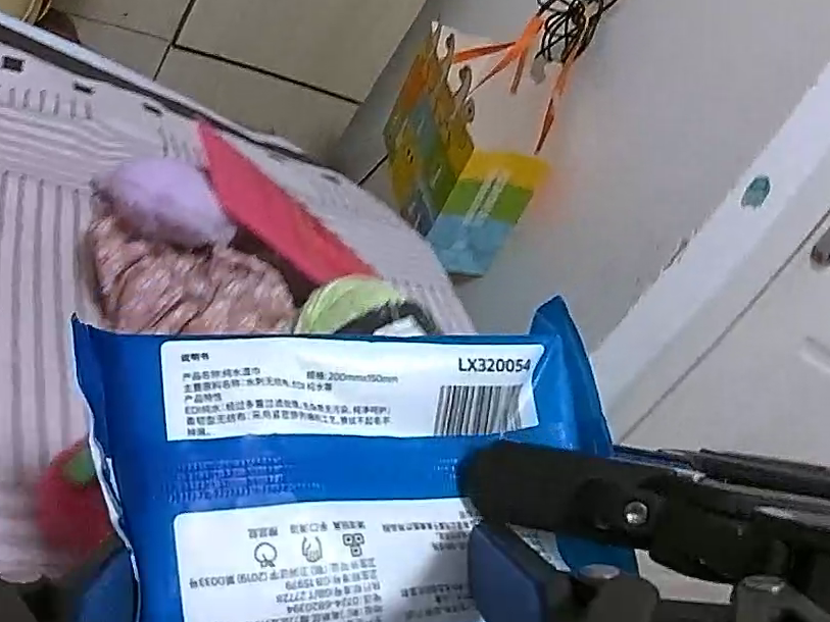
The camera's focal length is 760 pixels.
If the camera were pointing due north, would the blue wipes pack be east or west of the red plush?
east

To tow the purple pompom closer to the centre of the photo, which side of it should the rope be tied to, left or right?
right

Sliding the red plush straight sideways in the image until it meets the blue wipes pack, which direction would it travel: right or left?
right

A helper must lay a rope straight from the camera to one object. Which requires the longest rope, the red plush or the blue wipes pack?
the red plush

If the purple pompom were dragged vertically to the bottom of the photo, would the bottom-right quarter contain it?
no

